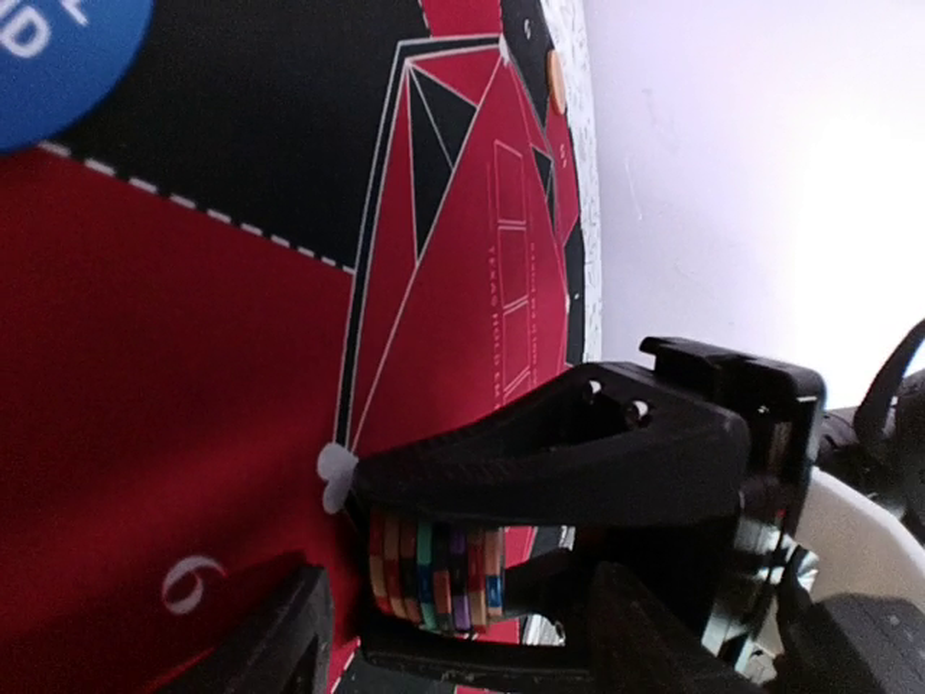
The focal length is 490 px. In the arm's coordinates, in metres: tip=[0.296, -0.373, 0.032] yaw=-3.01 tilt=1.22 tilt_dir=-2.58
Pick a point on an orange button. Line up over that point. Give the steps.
Orange button: at (557, 80)
Spot straight below the gripper: (459, 589)
Gap right in the image ≈ 0.245 m
Gap up in the image ≈ 0.230 m
Image right, in the arm's axes = (cos(yaw), sin(yaw)) = (cos(-3.01), sin(-3.01)) = (-0.991, -0.131)
Image up, in the arm's axes = (-sin(yaw), cos(yaw)) = (0.131, -0.991)
Move = gap right · image right + gap up · image up = 0.245 · (-0.991, -0.131) + 0.230 · (0.131, -0.991) = (-0.213, -0.260) m
Goal = tip + move = (0.296, -0.373) + (-0.213, -0.260) = (0.083, -0.633) m
Length of the move = √((-0.213)² + (-0.260)²) = 0.336 m
Lined up before moving (within 0.02 m)? 0.336 ≥ 0.02, so no
